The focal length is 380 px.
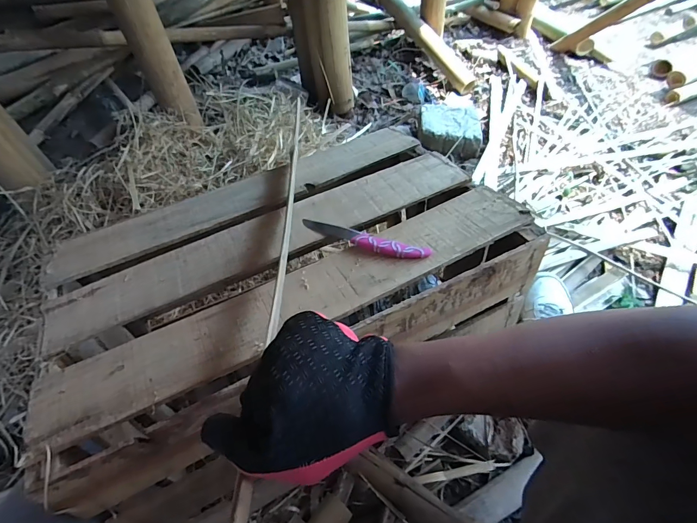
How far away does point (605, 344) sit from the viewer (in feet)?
0.76

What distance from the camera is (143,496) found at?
0.42m

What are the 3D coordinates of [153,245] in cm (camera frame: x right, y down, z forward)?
(-27.3, -2.2, 52.5)

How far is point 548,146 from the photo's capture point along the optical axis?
1.25m

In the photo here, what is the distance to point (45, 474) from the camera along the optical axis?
1.081 feet

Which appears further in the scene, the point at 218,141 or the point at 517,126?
the point at 517,126

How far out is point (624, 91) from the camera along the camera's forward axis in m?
1.46

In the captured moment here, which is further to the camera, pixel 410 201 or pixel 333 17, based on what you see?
pixel 333 17

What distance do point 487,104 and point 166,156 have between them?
1.12 metres

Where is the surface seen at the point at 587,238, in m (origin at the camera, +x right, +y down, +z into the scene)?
(0.601, -0.057, 0.942)

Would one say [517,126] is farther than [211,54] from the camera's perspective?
No

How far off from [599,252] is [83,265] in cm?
107.1

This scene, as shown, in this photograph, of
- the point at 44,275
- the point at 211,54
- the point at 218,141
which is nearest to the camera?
the point at 44,275

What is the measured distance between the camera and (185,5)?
1.40m

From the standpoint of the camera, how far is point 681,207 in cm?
104.4

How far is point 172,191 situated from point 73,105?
72.7 centimetres

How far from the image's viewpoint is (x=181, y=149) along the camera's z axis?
1.03m

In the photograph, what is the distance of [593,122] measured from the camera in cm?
131.7

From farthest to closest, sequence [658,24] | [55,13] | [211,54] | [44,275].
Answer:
[658,24], [211,54], [55,13], [44,275]

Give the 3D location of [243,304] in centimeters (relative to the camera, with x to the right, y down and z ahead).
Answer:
(-12.1, 4.9, 43.4)

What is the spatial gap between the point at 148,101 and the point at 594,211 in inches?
57.85

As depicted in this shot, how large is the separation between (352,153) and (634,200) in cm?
92.1

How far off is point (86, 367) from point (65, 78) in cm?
129.3
